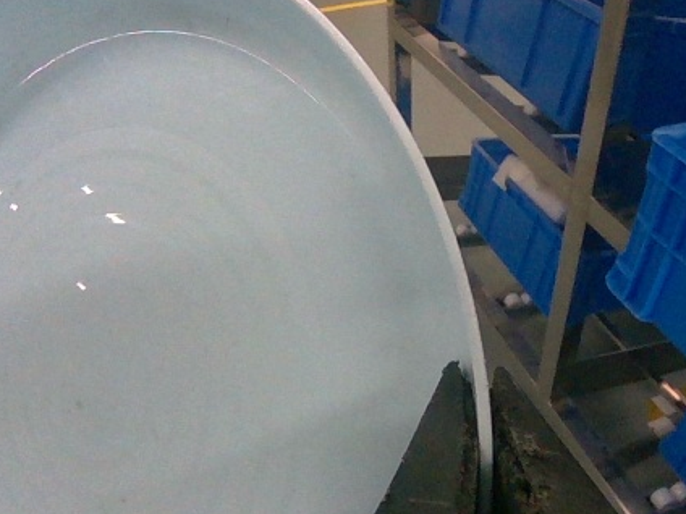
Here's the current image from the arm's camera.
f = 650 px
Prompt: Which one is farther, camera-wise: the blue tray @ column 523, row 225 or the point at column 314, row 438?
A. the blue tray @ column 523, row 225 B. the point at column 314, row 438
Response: A

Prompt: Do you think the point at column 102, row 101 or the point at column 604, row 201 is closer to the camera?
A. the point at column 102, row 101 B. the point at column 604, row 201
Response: A

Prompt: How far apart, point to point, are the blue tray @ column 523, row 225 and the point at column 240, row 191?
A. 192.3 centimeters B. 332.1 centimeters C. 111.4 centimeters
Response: C

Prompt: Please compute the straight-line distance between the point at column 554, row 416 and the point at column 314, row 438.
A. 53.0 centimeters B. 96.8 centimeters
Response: B

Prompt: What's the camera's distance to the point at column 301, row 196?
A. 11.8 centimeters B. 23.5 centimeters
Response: A

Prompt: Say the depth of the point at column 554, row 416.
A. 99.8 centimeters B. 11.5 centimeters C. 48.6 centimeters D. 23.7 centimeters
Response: A

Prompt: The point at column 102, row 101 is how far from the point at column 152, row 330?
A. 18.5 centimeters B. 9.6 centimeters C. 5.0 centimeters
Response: C

